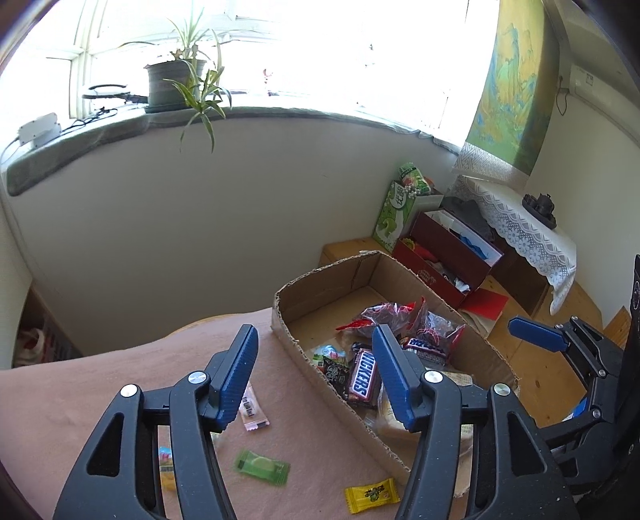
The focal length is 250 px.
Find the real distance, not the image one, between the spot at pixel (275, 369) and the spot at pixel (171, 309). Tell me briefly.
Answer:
Just about 0.594 metres.
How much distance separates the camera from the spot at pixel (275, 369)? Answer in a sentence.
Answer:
It's roughly 0.236 metres from the lens.
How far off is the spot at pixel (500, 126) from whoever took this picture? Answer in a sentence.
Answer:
It's 0.829 metres away.
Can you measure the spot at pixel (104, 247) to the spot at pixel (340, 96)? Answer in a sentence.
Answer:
It's about 1.413 metres.
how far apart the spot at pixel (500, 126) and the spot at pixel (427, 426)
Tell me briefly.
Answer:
Around 1.401 metres.
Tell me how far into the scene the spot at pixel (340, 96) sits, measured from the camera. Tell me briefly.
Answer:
Depth: 1.226 metres.
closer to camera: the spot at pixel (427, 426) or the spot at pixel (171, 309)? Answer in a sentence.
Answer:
The spot at pixel (427, 426) is closest.
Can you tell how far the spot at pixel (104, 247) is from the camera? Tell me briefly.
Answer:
Around 0.437 metres.
